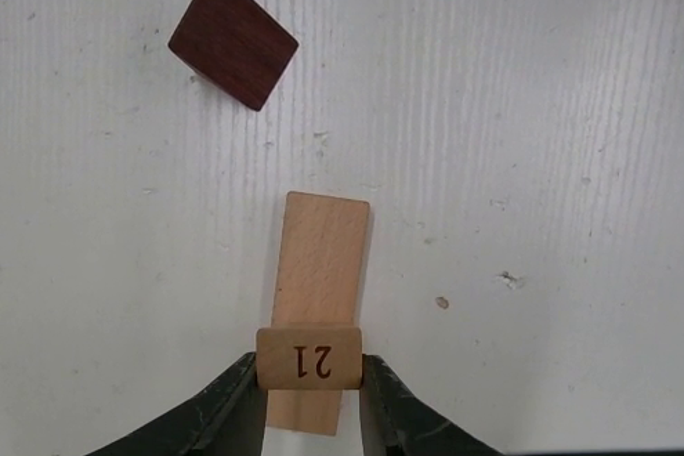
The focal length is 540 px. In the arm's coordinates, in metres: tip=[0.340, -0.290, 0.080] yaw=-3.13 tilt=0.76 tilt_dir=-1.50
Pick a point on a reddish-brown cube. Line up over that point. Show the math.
Reddish-brown cube: at (230, 40)
Spot straight below the gripper: (308, 366)
Gap right in the image ≈ -0.030 m
Gap up in the image ≈ 0.101 m
Image right, in the arm's axes = (cos(yaw), sin(yaw)) = (cos(-3.13), sin(-3.13)) = (-1.000, -0.012)
Image up, in the arm's axes = (-sin(yaw), cos(yaw)) = (0.012, -1.000)
Move = gap right · image right + gap up · image up = -0.030 · (-1.000, -0.012) + 0.101 · (0.012, -1.000) = (0.031, -0.101) m
Goal = tip + move = (0.340, -0.290) + (0.031, -0.101) = (0.371, -0.391) m
Distance to move = √(0.031² + (-0.101)²) = 0.106 m
Lined up to begin with (within 0.02 m)? 0.106 ≥ 0.02, so no
